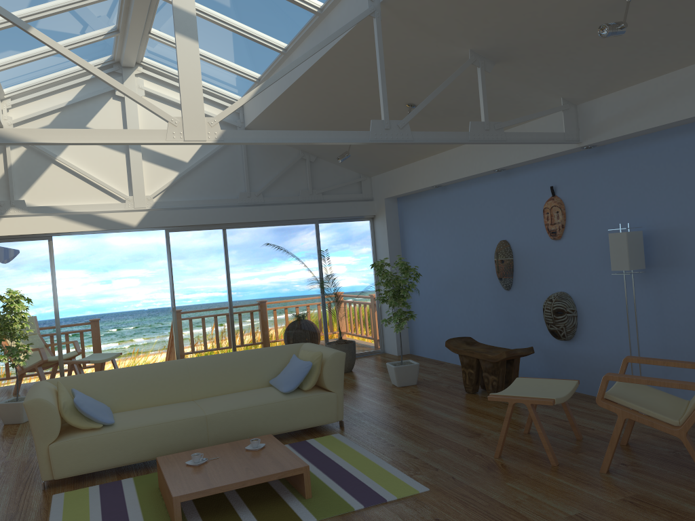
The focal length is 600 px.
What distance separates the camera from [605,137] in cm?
484

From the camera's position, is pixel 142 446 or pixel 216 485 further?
pixel 142 446

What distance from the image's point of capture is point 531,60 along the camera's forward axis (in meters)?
4.58

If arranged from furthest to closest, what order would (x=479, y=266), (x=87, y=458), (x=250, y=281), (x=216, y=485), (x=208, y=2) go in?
(x=250, y=281)
(x=479, y=266)
(x=208, y=2)
(x=87, y=458)
(x=216, y=485)

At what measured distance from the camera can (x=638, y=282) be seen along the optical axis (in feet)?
16.1

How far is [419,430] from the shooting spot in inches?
191

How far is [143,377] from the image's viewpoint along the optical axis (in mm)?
5079

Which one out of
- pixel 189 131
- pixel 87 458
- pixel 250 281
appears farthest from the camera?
pixel 250 281

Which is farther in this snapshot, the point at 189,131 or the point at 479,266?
the point at 479,266

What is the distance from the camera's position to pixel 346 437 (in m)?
4.82

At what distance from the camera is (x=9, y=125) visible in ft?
22.5

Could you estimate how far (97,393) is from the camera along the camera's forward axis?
4892mm

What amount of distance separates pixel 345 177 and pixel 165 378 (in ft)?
14.3

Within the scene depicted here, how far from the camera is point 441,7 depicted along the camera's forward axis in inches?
166

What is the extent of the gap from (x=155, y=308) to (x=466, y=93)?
10.3 meters

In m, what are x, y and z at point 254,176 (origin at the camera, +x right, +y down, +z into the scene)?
(-1.24, -1.12, 8.05)

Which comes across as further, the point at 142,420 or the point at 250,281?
the point at 250,281

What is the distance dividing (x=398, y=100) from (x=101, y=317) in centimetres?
993

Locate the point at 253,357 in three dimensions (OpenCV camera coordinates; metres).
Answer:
(-0.86, 0.89, 5.49)

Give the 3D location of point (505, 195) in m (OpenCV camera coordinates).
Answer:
(1.66, -0.68, 6.32)

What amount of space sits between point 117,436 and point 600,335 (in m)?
4.05

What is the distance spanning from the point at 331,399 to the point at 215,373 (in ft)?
3.53

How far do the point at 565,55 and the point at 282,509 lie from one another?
366 cm
